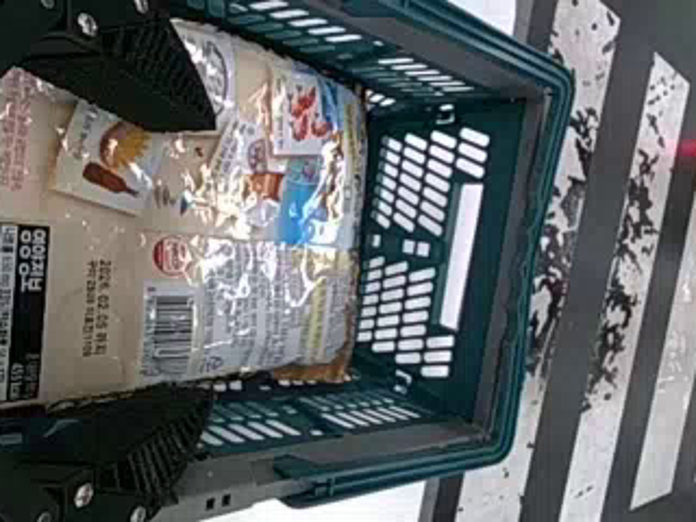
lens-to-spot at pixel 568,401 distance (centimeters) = 196
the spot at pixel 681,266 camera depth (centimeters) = 242
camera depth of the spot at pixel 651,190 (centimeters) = 211
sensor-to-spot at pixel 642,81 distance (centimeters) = 194
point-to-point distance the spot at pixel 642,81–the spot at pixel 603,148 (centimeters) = 41
